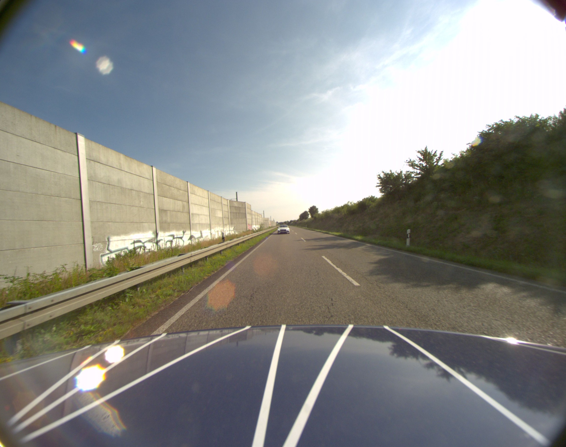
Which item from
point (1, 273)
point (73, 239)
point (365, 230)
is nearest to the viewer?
point (1, 273)

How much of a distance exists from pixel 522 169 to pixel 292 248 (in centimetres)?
1295

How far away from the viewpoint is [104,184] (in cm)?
1033

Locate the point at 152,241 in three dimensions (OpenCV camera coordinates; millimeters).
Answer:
(-9030, 1055, 13655)

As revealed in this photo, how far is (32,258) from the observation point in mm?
7250

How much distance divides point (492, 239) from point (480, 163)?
7509 mm

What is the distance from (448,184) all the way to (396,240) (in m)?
5.96

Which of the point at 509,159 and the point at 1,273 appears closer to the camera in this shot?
the point at 1,273

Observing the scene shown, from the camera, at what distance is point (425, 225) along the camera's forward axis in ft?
46.6

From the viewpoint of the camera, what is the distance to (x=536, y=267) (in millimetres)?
6666

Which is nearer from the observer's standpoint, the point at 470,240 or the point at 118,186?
the point at 470,240

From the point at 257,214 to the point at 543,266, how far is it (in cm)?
5941

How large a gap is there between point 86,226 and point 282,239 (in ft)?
49.0

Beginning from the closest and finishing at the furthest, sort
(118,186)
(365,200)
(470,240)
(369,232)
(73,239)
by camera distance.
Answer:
(73,239)
(470,240)
(118,186)
(369,232)
(365,200)

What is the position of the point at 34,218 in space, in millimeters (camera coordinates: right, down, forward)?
(-9285, -278, 7390)

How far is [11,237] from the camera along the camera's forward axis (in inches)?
265

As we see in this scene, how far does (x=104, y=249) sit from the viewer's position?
33.1ft

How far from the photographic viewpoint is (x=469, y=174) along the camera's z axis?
14.2m

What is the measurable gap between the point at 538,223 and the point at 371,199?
2580 cm

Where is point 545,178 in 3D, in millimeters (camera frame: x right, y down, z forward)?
(12497, -2272, 9493)

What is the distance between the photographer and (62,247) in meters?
8.26

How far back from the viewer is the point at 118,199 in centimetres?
1114

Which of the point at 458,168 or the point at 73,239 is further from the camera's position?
the point at 458,168
